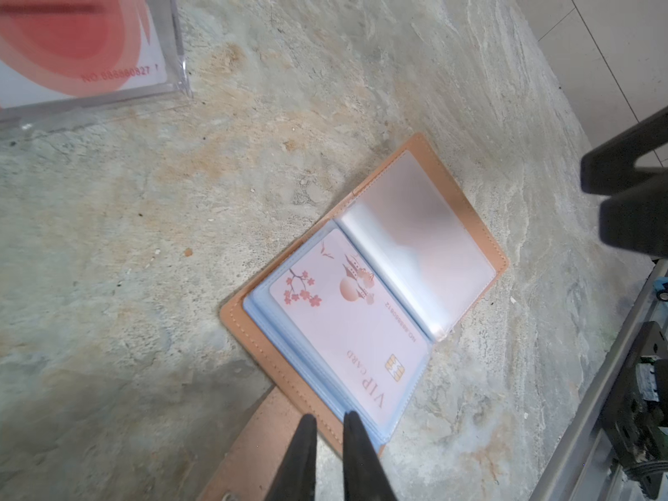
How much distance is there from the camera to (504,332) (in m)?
0.21

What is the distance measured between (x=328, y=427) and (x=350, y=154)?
0.15m

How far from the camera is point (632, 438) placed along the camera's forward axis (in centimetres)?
23.1

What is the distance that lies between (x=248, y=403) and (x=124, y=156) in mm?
112

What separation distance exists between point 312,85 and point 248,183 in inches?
3.40

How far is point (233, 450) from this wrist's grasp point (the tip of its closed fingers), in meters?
0.04

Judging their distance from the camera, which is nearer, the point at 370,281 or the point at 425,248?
the point at 370,281

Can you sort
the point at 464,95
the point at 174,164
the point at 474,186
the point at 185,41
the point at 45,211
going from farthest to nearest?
1. the point at 464,95
2. the point at 474,186
3. the point at 185,41
4. the point at 174,164
5. the point at 45,211

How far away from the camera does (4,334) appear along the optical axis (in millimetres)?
88

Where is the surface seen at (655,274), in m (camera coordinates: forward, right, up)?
(0.392, 0.447, -0.031)

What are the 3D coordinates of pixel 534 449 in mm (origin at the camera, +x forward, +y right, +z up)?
(188, 138, -128)

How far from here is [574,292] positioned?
0.28m

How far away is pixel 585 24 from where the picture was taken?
1.557 feet

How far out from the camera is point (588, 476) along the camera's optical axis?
0.673 feet

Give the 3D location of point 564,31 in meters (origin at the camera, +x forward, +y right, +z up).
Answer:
(0.492, 0.389, 0.344)

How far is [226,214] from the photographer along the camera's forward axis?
13.4 cm

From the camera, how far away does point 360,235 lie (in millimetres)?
164

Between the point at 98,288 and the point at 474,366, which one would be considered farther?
the point at 474,366

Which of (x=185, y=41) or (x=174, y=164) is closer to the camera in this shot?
(x=174, y=164)

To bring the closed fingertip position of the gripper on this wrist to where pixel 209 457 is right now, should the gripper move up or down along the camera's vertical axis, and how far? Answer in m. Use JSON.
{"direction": "down", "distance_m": 0.019}

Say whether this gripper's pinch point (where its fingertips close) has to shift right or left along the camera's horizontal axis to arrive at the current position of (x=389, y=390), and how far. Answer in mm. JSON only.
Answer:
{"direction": "right", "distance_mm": 29}

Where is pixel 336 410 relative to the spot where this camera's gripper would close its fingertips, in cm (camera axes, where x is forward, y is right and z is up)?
(3.4, 0.2, -1.5)

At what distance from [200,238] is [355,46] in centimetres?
18.8

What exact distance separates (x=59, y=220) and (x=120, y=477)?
0.09 m

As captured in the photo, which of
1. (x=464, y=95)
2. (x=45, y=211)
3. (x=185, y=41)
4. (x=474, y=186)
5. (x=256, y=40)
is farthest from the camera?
(x=464, y=95)

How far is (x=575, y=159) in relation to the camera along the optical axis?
0.39 meters

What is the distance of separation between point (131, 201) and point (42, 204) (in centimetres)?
2.7
